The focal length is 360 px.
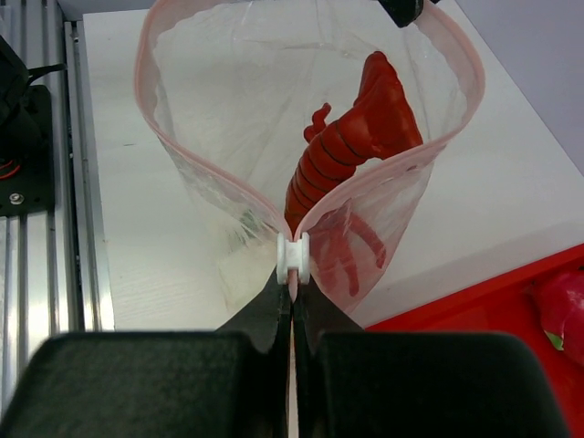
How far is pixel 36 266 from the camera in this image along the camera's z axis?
1.297 ft

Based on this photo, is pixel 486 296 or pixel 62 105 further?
pixel 62 105

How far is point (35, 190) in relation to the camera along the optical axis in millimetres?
426

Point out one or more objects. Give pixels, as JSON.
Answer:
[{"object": "pink zipper strip", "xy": [220, 172]}]

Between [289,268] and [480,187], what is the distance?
1.625 feet

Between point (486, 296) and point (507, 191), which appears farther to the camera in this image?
point (507, 191)

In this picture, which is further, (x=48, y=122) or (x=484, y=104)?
(x=484, y=104)

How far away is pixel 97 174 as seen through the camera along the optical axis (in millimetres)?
458

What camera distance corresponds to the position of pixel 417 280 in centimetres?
44.8

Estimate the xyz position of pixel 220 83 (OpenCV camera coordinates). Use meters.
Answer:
(-0.075, -0.139, 0.356)

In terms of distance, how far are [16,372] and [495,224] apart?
1.948ft

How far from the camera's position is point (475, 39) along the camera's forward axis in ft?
2.221

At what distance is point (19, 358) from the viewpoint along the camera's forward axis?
1.164 feet

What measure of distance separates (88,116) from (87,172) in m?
0.094

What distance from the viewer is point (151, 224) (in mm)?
437

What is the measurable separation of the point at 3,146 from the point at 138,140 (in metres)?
0.148

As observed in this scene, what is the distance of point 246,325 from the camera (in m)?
0.082

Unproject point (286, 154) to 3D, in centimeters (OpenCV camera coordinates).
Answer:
(-0.9, -6.5, 34.1)
